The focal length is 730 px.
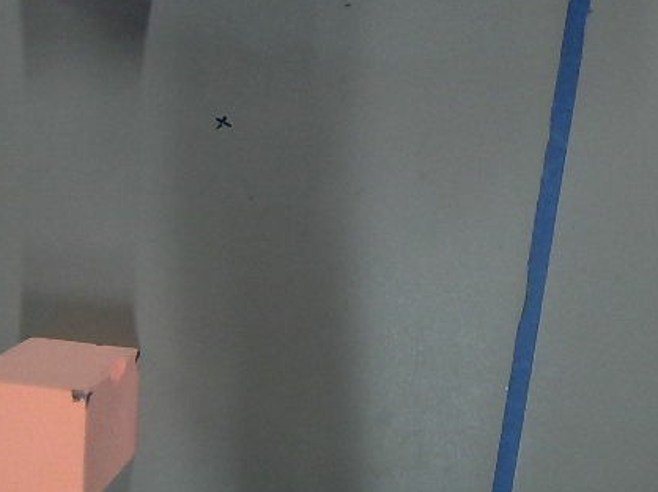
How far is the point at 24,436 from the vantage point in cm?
34.0

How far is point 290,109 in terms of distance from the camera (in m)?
0.36

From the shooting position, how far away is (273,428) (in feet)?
1.29

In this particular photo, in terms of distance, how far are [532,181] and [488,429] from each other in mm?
130

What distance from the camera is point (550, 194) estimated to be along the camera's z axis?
351 millimetres

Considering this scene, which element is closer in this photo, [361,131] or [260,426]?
[361,131]

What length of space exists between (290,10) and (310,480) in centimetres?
24.4

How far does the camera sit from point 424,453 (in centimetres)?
38.4

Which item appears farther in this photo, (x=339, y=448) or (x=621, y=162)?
(x=339, y=448)

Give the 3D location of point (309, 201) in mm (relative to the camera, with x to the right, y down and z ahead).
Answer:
(-10, -22, 367)

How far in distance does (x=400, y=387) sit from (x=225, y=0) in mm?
214

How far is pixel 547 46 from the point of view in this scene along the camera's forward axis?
1.109 ft

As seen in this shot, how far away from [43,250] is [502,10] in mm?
264

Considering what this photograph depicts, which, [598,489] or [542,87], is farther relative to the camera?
[598,489]

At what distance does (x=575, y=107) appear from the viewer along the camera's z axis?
0.34 m

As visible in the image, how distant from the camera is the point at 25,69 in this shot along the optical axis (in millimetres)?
373

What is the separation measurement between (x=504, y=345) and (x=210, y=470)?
171 mm

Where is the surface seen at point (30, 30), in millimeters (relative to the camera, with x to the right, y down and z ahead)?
(-150, -109, 369)

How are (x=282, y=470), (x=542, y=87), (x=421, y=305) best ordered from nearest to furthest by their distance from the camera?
(x=542, y=87)
(x=421, y=305)
(x=282, y=470)

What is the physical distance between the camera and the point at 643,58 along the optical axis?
0.33 meters

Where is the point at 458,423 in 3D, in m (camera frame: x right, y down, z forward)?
(0.067, 0.092, 0.379)

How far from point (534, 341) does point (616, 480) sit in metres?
0.09

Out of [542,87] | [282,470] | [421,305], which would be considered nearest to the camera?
[542,87]
